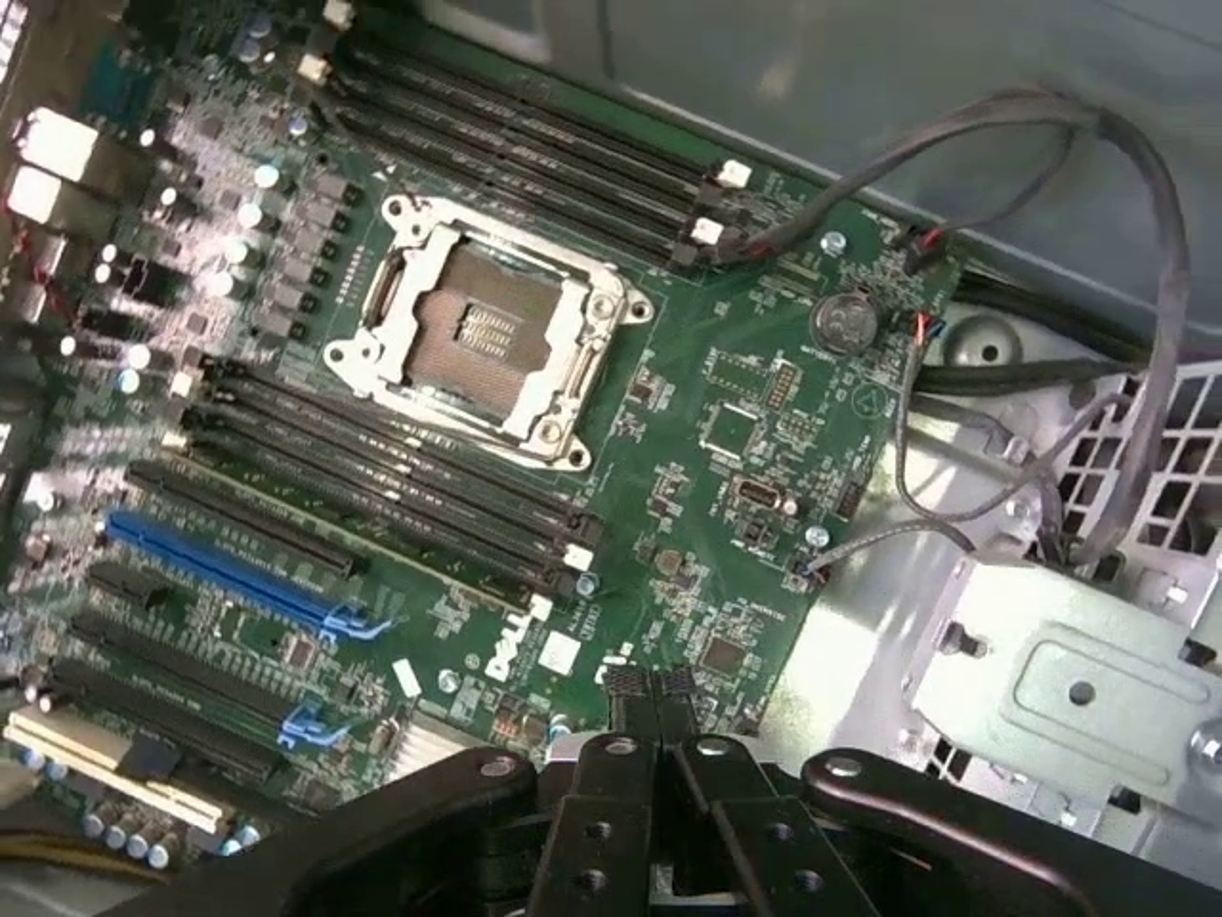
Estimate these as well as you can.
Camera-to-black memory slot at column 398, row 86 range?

0.262 metres

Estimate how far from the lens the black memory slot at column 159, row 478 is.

0.268 metres

